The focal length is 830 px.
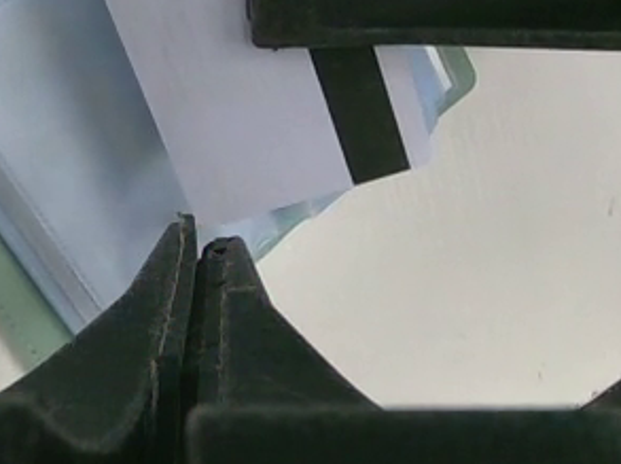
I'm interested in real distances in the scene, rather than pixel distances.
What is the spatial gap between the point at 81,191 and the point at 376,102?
8.2cm

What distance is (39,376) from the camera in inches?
3.34

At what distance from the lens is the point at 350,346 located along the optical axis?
0.26m

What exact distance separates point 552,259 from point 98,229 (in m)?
0.17

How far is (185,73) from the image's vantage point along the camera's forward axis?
0.538ft

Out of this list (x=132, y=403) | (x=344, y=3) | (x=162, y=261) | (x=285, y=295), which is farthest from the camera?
(x=285, y=295)

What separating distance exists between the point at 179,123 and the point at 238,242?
0.136 ft

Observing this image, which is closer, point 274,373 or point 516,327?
point 274,373

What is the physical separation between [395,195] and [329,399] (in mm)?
184

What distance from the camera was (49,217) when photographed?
202 millimetres

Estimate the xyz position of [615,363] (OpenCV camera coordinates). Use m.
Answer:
(0.116, 0.050, 0.332)

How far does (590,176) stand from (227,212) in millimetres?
178

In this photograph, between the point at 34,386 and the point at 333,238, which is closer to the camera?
the point at 34,386

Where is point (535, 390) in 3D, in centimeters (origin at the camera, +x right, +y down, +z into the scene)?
(8.0, 5.6, 30.9)

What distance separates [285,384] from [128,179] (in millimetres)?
139

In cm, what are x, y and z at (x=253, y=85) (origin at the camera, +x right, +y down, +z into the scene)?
(-1.2, -3.0, 16.5)

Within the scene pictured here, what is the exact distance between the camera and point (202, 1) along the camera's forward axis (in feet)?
0.52

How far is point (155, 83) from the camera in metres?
0.17

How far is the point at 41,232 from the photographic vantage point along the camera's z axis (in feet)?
0.66

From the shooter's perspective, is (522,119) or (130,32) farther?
(522,119)

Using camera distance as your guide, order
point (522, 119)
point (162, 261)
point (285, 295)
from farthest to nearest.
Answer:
point (522, 119), point (285, 295), point (162, 261)

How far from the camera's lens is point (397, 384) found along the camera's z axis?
0.27 m

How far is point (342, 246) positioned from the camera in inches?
9.92
